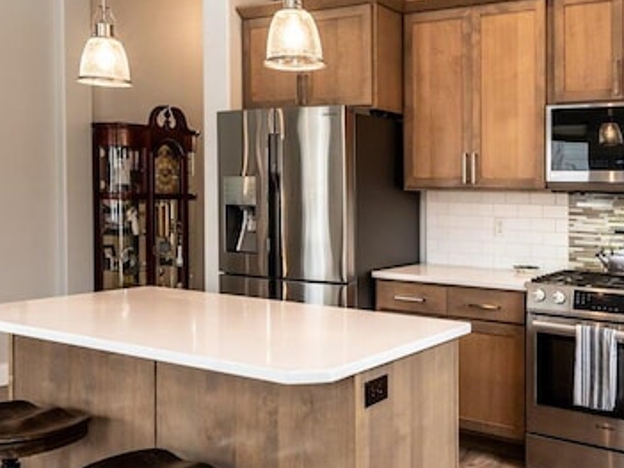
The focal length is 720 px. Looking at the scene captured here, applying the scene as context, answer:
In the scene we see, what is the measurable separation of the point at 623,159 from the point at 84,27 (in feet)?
13.5

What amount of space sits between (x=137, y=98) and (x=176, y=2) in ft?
3.16

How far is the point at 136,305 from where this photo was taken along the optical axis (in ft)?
9.58

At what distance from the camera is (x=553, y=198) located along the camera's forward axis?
13.1 feet

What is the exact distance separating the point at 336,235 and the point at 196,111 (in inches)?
127

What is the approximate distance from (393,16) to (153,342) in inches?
104

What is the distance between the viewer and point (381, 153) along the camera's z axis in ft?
13.4

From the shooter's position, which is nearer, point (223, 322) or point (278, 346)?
point (278, 346)

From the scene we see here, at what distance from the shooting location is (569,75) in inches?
140

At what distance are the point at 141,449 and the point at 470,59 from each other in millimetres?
2622

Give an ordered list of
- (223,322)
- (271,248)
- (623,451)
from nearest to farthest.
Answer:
(223,322), (623,451), (271,248)

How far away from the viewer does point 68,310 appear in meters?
2.83

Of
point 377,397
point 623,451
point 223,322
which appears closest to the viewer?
point 377,397

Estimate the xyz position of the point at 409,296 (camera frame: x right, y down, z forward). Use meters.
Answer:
(0.54, 0.34, 3.92)

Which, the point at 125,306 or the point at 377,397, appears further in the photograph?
the point at 125,306

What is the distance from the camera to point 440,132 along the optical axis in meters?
4.06

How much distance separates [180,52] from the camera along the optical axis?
6.46 m

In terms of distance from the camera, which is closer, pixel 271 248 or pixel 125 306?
pixel 125 306

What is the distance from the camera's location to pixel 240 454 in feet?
7.39

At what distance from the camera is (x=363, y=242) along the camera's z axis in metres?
3.97

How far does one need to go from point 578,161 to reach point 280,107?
5.90 ft

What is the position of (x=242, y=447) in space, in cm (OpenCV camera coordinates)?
(-20, 64, 224)

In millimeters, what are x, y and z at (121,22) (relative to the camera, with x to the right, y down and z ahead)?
(-1504, -1699, 5924)
